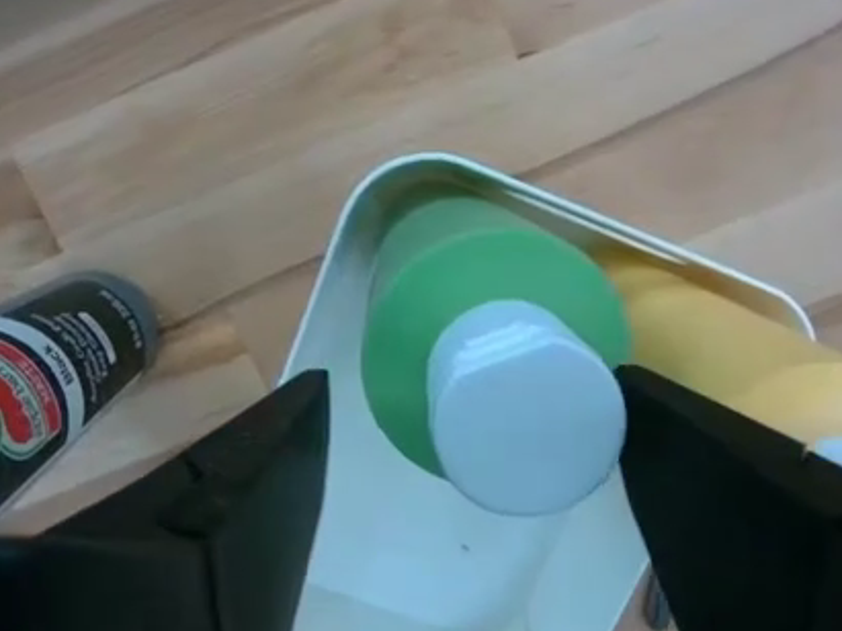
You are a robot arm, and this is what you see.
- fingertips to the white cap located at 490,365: right by 0.001 m, up by 0.014 m and back by 0.016 m
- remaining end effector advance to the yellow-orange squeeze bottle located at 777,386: 0.013 m
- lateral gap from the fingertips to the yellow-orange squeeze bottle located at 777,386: right by 0.059 m
